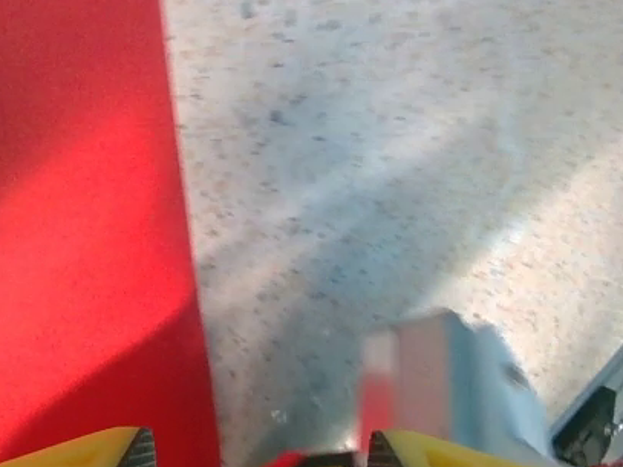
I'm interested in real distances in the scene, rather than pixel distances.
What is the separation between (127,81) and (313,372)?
0.425 ft

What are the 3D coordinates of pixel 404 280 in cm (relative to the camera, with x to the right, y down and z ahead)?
(3.8, 1.9, 24.9)

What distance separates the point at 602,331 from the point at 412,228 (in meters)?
0.268

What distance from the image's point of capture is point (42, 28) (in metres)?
0.121

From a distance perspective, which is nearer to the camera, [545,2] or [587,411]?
[545,2]

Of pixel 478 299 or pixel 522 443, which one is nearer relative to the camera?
pixel 522 443

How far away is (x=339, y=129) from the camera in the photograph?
0.651 feet

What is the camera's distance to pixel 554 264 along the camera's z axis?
1.152 ft

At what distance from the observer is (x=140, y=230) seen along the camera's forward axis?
15.1 cm

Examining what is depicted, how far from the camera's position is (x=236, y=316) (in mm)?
187

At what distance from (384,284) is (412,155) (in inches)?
2.01

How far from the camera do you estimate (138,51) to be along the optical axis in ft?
0.455

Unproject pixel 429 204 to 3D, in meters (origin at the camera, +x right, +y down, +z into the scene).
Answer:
(0.047, -0.012, 0.247)

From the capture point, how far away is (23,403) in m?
0.139

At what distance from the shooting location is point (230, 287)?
0.183 metres

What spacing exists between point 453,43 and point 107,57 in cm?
14.3

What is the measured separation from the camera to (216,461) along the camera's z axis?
19.5 cm

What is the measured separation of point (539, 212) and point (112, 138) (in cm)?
24.5

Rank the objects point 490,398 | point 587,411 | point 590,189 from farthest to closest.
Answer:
point 587,411
point 590,189
point 490,398

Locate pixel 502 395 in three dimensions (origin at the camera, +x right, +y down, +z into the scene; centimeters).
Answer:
(4.0, 3.4, 13.0)

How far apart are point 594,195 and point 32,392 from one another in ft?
1.083

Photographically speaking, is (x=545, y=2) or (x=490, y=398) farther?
(x=545, y=2)

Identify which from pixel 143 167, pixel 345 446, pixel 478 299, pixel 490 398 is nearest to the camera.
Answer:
pixel 490 398
